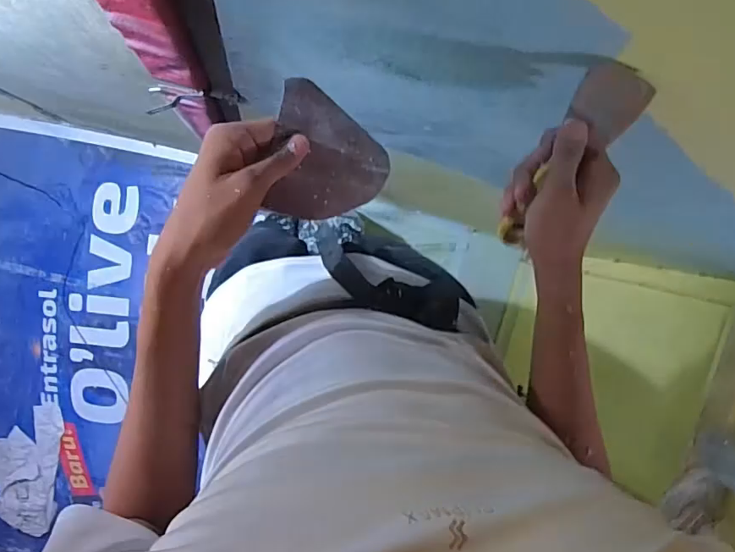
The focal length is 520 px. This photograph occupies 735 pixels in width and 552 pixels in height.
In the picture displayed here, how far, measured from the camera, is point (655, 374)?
1241 millimetres

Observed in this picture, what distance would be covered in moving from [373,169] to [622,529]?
0.303 m

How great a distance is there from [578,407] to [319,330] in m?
0.220

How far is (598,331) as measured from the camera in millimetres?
1484

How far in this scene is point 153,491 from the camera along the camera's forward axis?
357mm

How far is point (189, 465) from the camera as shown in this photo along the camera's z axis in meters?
0.391

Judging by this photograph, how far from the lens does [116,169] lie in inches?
71.96

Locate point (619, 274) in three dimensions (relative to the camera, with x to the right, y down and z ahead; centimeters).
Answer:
(76.5, -1.2, 145.7)

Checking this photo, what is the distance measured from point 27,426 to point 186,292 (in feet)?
7.293

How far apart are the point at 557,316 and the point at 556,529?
218 millimetres

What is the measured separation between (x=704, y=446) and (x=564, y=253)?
2.726 ft

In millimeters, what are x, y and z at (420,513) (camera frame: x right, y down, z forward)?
(20, 99, 200)

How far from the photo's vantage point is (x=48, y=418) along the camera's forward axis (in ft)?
6.364

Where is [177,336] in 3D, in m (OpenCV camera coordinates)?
(-0.138, 0.041, 0.355)

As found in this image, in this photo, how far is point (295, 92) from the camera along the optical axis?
35.6cm

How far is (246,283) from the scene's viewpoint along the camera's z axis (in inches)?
19.18

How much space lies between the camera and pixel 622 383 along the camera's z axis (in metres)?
1.377
